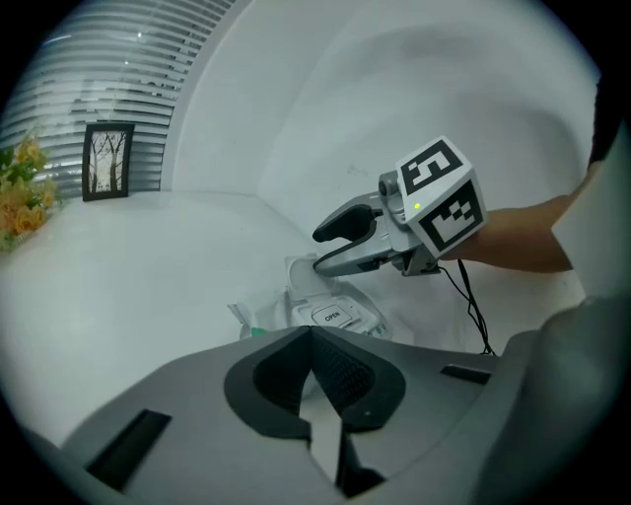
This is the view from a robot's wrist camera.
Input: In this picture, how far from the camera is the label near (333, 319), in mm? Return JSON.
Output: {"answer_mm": 156}
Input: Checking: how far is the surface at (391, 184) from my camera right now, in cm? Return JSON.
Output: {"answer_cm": 13.4}
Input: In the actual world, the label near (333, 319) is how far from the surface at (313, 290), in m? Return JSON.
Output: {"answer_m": 0.044}
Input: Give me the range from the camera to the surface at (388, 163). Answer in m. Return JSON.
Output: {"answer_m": 0.271}
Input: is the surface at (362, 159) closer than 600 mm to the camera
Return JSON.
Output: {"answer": true}
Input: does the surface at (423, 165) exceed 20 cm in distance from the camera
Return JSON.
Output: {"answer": false}
